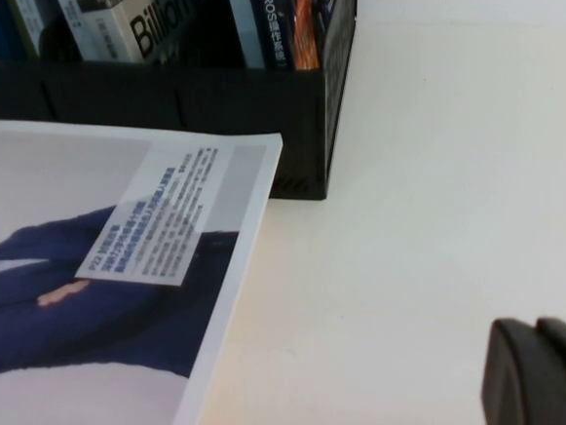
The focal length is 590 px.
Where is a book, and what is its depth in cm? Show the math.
Pixel: (39, 8)
Edge pixels: (22, 14), (57, 2)
Apparent size = √((57 − 22)² + (14 − 2)²) = 37 px
Actual size ≈ 2.2 cm
Distance = focal length × actual size ÷ apparent size = 590 × 2.2 ÷ 37 = 35.1 cm
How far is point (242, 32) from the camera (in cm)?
33.1
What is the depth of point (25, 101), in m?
0.355
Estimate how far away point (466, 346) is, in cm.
29.1
